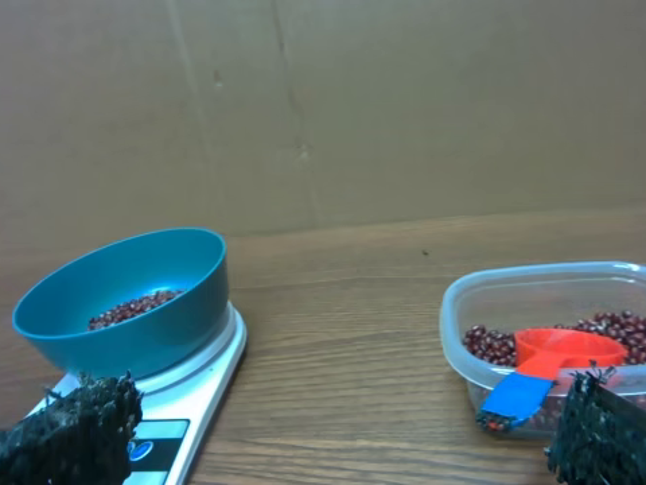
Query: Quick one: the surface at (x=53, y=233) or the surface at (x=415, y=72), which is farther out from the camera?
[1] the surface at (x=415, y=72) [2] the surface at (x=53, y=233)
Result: [2] the surface at (x=53, y=233)
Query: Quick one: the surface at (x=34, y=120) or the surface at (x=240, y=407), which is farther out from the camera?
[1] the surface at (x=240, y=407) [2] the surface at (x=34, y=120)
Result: [2] the surface at (x=34, y=120)
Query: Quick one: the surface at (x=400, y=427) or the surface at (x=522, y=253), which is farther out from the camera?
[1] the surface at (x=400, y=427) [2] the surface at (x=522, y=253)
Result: [2] the surface at (x=522, y=253)
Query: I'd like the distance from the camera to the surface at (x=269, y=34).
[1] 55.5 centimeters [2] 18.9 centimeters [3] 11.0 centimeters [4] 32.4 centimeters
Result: [1] 55.5 centimeters
